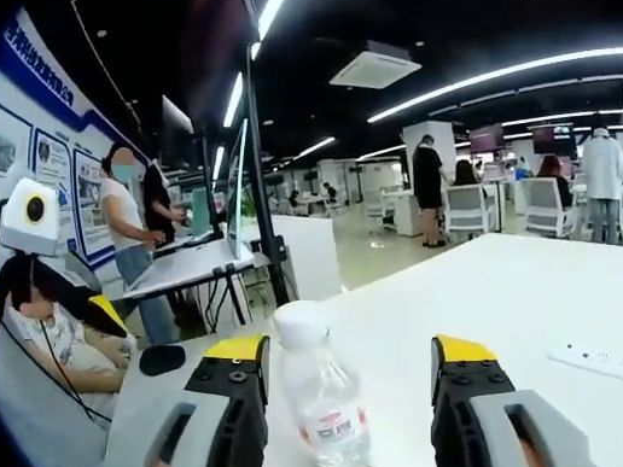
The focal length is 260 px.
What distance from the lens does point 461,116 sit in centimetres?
475.3

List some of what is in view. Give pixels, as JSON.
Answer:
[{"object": "water bottle", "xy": [319, 407]}]

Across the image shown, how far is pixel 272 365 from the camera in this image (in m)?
0.357

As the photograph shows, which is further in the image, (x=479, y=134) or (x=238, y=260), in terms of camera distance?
(x=479, y=134)

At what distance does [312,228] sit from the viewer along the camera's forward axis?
2.013 metres

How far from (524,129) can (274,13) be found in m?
5.565

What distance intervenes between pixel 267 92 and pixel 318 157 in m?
2.164

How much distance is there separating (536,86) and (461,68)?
6.723 feet

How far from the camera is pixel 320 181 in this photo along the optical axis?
17.835 ft

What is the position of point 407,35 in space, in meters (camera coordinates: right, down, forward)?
(1.026, -2.328, 2.139)

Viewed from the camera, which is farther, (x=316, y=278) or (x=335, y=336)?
(x=316, y=278)

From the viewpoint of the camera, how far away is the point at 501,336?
28.0 cm

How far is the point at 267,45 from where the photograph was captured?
227.4 cm

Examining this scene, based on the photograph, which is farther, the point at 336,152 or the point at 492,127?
the point at 336,152

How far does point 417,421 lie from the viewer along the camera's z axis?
197mm

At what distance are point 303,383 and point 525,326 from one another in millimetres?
366

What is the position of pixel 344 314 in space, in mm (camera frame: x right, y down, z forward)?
(63, 162, 487)

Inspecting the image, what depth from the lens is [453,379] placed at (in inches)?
2.51
